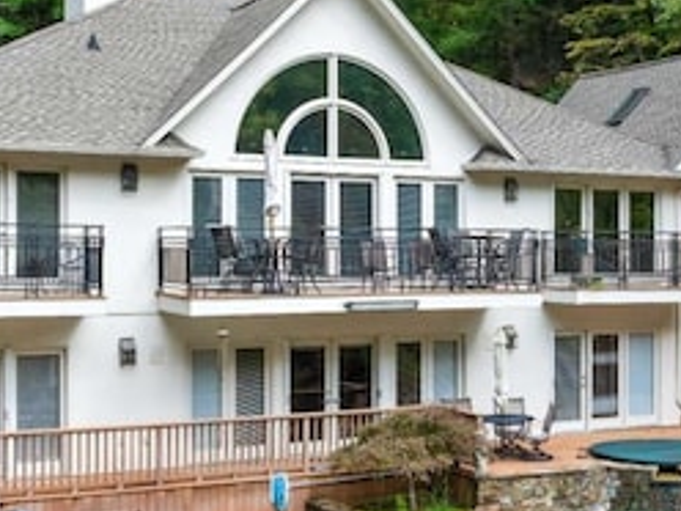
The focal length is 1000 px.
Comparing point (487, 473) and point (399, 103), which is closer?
point (487, 473)

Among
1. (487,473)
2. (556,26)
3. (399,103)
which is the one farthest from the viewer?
(556,26)

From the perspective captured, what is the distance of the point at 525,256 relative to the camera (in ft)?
60.1

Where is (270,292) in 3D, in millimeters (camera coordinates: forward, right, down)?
(15878, -1063, 583)

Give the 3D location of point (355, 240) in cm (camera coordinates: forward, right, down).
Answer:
(1755, 30, -26)

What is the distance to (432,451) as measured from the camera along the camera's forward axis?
49.1 feet

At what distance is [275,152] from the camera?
1685 cm

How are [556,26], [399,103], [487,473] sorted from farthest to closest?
[556,26] → [399,103] → [487,473]

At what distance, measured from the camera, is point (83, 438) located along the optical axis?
1453cm

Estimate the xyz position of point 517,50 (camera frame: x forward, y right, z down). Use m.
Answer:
(32.93, 5.95, -6.82)

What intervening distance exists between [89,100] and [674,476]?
11.2 meters

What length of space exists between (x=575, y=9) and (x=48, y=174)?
2123 centimetres

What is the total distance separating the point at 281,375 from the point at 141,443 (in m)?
3.14

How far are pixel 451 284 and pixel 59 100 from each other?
281 inches

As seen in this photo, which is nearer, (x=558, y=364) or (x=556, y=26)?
(x=558, y=364)

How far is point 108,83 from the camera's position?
17.4 metres

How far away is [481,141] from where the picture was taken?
61.3ft

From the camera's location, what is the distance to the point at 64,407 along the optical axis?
15.9 m

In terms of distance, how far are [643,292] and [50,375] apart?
10697 mm

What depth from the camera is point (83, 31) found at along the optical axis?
18976mm

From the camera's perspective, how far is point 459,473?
15.4m

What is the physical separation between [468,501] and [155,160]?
23.9ft

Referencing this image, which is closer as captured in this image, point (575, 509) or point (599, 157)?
point (575, 509)
